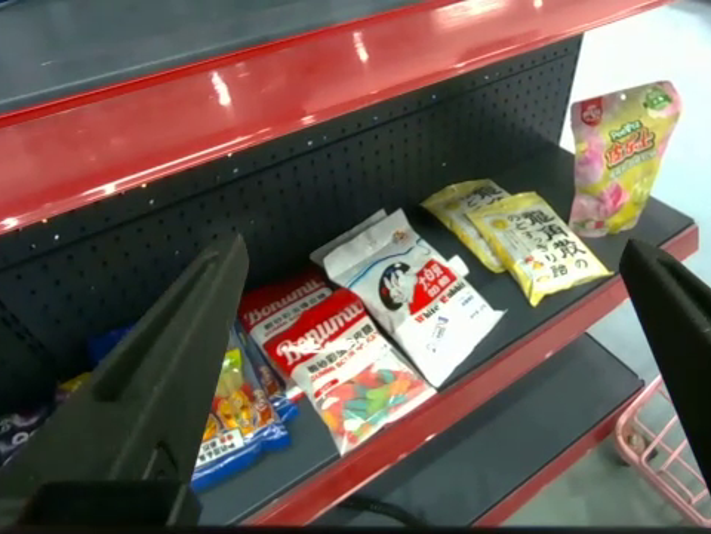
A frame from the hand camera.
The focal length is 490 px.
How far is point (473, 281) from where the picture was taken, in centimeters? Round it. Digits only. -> 66
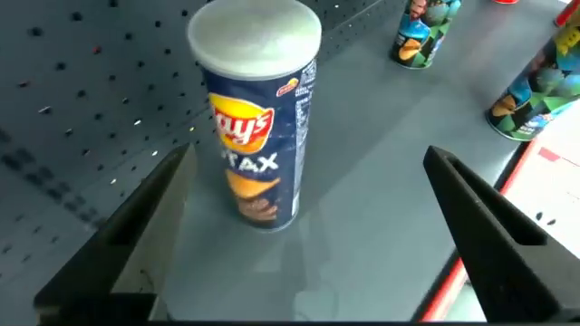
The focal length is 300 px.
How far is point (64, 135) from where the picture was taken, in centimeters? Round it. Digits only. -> 24
